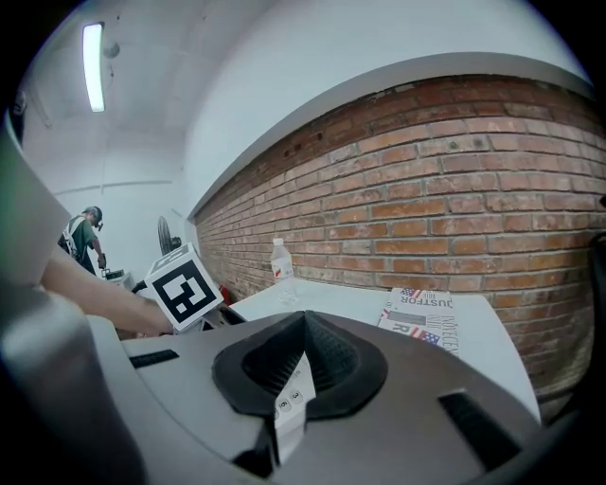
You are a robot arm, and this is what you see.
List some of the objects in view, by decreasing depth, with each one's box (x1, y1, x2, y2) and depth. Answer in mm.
- clear plastic bottle: [271, 238, 296, 305]; 453 mm
- white marker cube: [145, 242, 223, 331]; 118 mm

